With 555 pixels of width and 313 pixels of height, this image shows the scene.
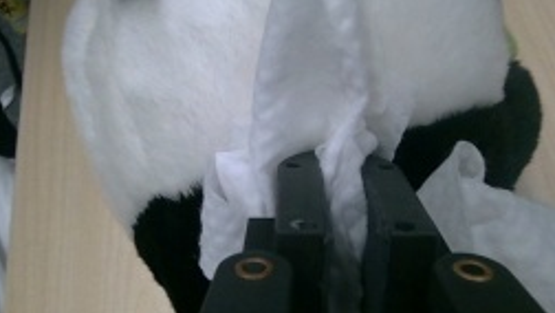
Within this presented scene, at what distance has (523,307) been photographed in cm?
5.9

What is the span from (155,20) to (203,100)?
30 millimetres

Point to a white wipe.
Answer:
(316, 58)

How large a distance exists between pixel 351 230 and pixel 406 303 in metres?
0.018

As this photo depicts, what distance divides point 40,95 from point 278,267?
0.842ft

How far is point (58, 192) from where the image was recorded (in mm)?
251

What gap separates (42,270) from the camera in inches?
9.17

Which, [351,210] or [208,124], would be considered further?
[208,124]

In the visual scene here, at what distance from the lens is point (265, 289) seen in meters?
0.063

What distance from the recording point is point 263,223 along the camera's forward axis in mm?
87

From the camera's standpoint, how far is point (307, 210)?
0.078 metres

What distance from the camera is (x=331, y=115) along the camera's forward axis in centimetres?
9.7

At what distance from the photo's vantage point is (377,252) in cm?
7.8

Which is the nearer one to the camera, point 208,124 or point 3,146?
point 208,124

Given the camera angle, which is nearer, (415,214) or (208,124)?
(415,214)

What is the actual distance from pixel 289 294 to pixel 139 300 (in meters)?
0.178

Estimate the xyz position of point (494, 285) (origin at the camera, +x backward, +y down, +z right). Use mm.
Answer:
(-64, 17, 29)

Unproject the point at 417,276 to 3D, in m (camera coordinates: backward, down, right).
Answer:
(-0.072, 0.018, 0.021)
